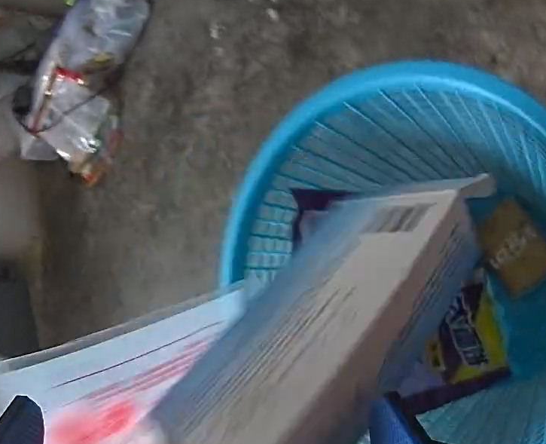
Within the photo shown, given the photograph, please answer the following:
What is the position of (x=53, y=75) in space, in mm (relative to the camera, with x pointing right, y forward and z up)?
(-444, 851, 321)

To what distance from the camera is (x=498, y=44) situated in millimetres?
373

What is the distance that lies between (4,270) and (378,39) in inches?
46.35

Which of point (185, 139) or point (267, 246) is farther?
point (185, 139)

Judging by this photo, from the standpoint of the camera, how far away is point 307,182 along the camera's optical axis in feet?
0.966

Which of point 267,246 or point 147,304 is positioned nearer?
point 267,246

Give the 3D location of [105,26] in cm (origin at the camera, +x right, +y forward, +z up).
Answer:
(-30.3, 78.2, 38.3)

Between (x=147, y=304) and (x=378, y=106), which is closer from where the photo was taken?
(x=378, y=106)

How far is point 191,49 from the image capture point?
27.29 inches

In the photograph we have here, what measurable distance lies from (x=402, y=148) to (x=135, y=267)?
0.589m

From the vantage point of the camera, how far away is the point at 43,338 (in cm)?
107.0

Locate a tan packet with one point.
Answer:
(518,247)

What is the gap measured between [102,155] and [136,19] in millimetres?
280

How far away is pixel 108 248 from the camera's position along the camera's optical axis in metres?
0.837

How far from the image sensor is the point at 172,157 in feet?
2.325

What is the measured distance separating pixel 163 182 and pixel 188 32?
0.255 meters

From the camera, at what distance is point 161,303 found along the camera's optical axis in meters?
0.704

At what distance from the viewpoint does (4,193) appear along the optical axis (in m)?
1.087
